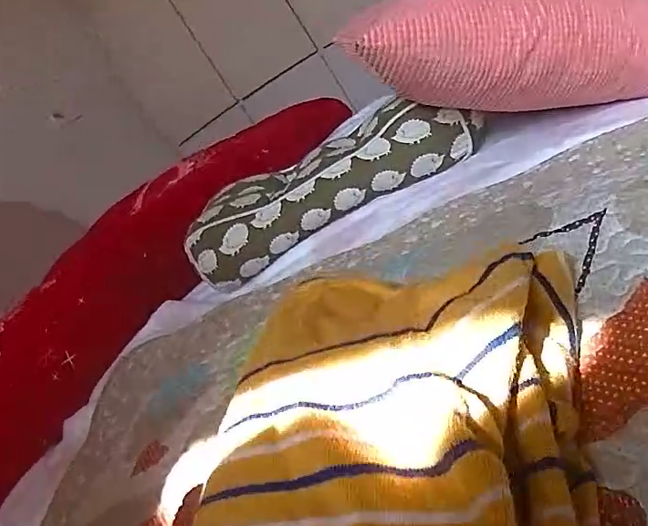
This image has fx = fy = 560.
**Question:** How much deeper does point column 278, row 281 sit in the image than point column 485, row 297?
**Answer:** 41.8 centimetres

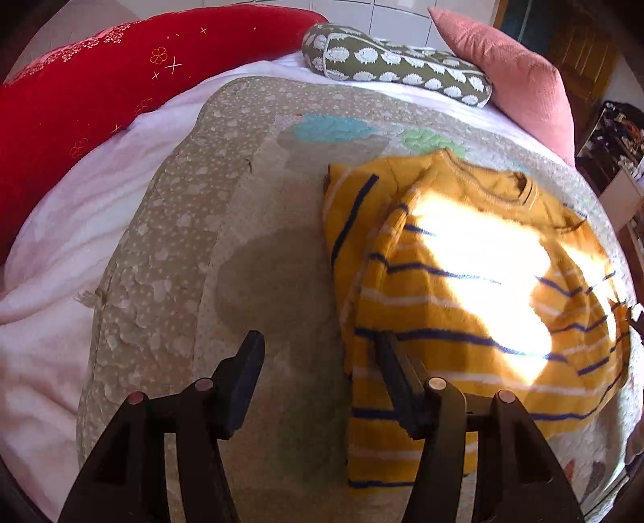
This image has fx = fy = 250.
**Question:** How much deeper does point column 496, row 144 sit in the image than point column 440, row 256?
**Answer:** 15.4 centimetres

